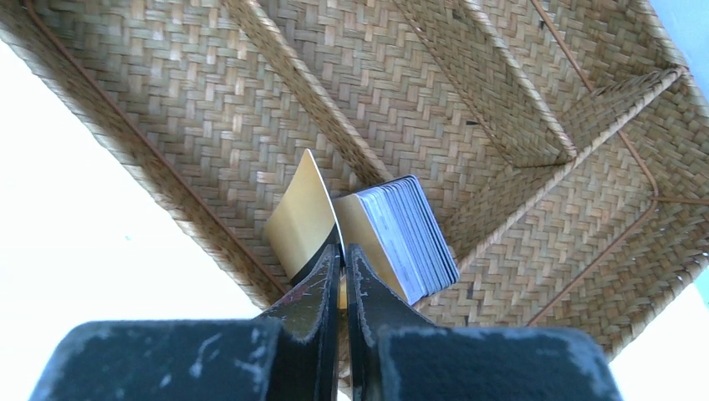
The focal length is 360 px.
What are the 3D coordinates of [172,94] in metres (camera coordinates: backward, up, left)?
(-0.203, 0.061, 0.103)

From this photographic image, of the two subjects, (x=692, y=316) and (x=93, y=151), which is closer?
(x=93, y=151)

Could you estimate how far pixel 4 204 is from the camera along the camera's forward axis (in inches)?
7.57

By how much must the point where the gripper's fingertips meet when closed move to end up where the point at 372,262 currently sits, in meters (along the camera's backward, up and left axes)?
(-0.004, -0.005, -0.011)

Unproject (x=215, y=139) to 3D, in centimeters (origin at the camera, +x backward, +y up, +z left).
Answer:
(-20.9, 3.7, 8.1)

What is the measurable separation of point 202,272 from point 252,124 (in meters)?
0.09

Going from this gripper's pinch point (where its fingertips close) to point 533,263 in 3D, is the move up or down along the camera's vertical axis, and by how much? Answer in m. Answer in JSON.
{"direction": "down", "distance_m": 0.022}

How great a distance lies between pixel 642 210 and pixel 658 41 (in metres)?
0.12

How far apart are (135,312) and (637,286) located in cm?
30.8

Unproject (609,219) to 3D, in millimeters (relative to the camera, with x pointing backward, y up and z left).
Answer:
(-263, -12, -187)

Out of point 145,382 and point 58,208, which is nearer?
point 145,382

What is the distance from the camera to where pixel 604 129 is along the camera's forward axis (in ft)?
0.65

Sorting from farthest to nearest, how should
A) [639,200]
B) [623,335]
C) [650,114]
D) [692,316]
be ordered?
[692,316], [639,200], [650,114], [623,335]

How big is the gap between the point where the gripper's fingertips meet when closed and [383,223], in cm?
2.0

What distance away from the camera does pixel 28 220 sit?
19.5cm

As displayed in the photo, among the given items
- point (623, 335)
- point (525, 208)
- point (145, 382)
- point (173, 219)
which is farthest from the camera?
point (623, 335)

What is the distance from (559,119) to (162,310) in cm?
28.3

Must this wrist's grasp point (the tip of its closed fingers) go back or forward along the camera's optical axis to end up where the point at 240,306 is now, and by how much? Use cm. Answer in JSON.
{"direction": "forward", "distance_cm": 7.0}

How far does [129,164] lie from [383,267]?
11.8cm

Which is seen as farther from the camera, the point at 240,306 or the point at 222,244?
the point at 240,306

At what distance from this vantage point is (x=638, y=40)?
8.26 inches

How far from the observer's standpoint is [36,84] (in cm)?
19.1

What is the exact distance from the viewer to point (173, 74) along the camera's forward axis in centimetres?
20.2

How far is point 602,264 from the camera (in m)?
0.26

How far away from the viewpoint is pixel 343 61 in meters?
0.22

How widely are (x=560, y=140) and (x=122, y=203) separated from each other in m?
0.24

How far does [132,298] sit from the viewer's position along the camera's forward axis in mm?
207
